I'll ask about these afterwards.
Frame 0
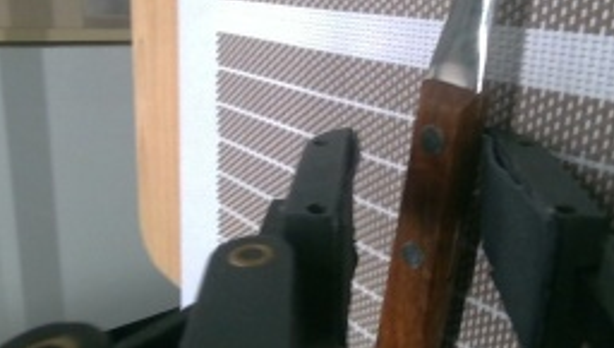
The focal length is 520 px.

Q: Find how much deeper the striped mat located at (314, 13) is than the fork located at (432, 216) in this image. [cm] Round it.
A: 5
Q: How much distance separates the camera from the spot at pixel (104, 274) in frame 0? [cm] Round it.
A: 124
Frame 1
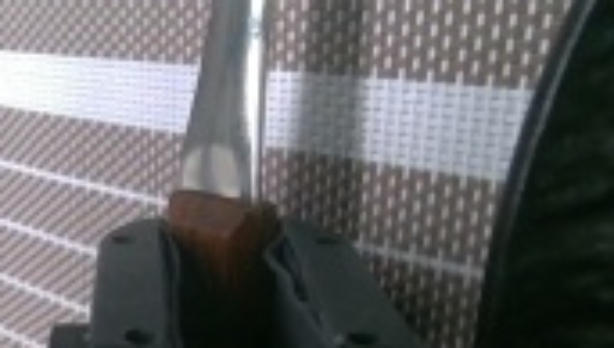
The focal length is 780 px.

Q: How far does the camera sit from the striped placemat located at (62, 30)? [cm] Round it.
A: 14
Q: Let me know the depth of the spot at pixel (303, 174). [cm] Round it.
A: 10
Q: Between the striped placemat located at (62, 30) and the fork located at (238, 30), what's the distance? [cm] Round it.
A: 6
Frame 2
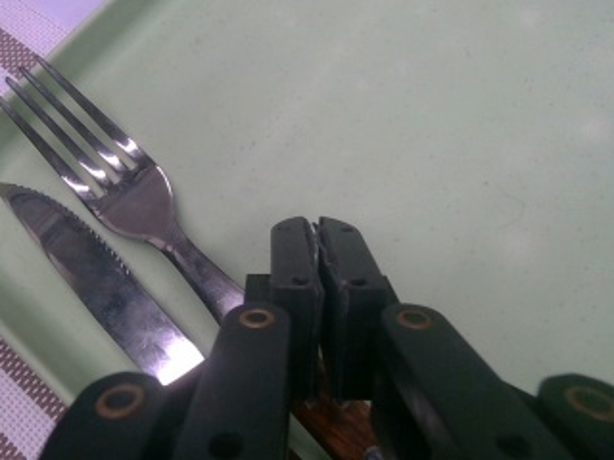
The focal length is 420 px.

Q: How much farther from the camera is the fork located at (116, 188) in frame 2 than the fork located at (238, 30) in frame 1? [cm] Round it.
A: 3
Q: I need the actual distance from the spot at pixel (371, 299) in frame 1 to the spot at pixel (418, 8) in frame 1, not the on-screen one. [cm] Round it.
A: 4
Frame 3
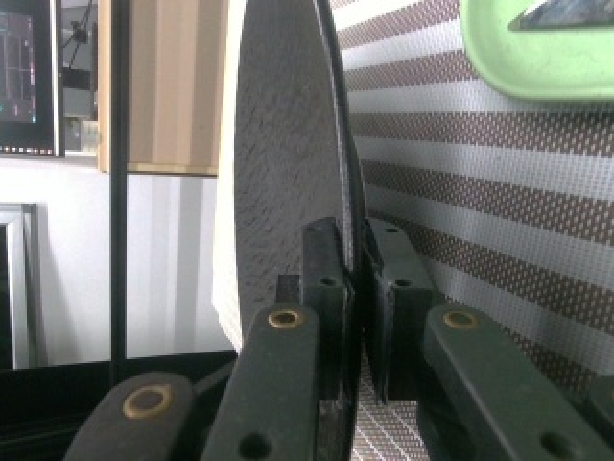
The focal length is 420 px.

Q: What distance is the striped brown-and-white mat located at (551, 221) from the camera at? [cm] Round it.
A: 12
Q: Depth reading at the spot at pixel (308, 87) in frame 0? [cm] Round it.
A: 15
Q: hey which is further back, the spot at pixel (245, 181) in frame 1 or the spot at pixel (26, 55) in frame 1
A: spot at pixel (26, 55) in frame 1
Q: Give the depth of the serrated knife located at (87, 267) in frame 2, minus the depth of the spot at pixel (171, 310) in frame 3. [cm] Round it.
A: -133
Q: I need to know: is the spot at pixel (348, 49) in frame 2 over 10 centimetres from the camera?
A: Yes
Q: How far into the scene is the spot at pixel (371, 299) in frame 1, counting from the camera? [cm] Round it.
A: 8
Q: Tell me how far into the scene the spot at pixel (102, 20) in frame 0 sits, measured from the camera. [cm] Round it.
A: 121
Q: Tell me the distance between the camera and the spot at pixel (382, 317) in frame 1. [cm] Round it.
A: 8
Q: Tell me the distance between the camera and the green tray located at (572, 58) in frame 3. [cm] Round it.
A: 11
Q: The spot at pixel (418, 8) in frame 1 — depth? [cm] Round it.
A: 10
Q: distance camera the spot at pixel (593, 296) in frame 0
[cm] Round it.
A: 6
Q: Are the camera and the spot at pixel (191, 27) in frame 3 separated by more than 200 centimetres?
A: No
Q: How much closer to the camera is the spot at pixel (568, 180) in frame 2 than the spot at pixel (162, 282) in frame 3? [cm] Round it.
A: 129
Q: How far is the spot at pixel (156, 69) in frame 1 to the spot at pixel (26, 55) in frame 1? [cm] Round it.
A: 3
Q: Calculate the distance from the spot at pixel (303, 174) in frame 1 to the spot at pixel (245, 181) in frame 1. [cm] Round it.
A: 1
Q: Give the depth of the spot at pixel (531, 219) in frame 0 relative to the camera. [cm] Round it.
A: 7
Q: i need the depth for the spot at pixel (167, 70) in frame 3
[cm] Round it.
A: 133
